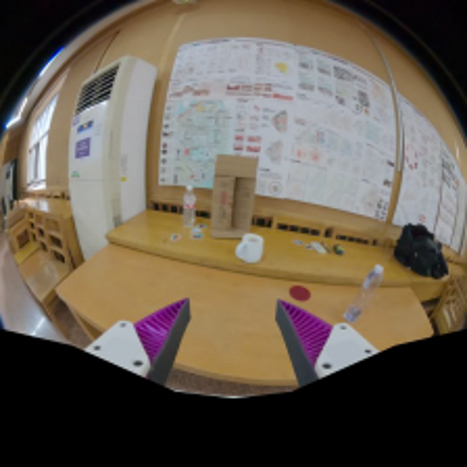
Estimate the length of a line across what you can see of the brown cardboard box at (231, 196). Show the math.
Real span ~ 21.2 cm
Edges: (212, 195), (252, 199)
Span in pixels = sqrt((252 - 212)**2 + (199 - 195)**2) = 40 px
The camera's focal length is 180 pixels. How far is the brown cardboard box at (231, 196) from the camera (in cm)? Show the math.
Distance = focal length * real span / span in pixels = 180 * 21.2 / 40 = 95.4 cm
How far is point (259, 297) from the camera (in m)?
0.63
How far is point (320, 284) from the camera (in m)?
0.71
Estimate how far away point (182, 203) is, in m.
1.22
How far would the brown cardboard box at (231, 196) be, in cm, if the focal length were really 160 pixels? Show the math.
Distance = focal length * real span / span in pixels = 160 * 21.2 / 40 = 84.8 cm
